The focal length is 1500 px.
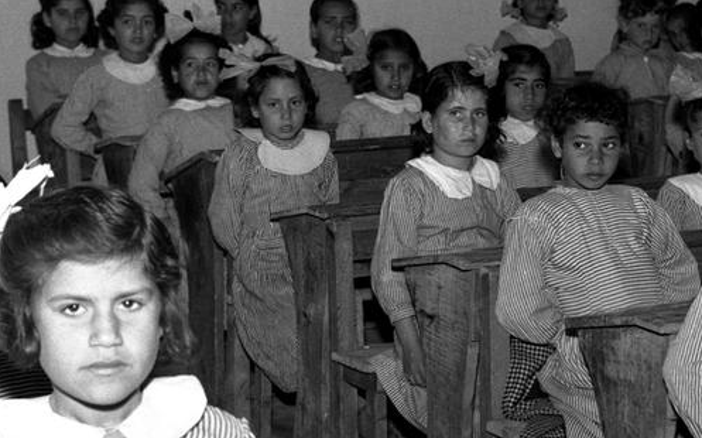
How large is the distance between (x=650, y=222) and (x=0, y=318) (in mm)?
2083

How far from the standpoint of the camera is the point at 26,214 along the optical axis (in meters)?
1.79

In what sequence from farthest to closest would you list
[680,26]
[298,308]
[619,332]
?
[680,26], [298,308], [619,332]

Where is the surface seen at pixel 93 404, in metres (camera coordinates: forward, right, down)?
(1.75, -0.30, 0.22)

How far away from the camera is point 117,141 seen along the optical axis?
570 centimetres

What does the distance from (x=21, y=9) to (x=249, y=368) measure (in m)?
3.76

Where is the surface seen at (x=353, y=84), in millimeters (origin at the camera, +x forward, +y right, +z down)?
(6732, 13, -607)

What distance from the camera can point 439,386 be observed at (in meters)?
3.71

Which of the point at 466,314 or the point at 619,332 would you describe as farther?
the point at 466,314

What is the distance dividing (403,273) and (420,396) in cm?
32

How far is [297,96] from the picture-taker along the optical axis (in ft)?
16.4

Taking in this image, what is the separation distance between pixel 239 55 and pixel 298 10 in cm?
326

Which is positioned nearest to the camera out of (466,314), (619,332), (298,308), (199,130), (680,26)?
(619,332)

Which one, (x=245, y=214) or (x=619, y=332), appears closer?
(x=619, y=332)

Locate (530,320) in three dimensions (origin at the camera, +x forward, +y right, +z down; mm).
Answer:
(3462, 412, 232)

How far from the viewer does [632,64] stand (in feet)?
26.0

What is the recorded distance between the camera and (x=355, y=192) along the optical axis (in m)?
5.18

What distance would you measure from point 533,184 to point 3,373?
11.6 feet

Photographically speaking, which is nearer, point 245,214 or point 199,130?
point 245,214

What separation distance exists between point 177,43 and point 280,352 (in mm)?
1902

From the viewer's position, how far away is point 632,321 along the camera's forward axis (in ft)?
9.59

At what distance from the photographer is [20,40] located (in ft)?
26.3

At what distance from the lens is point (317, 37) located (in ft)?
25.3
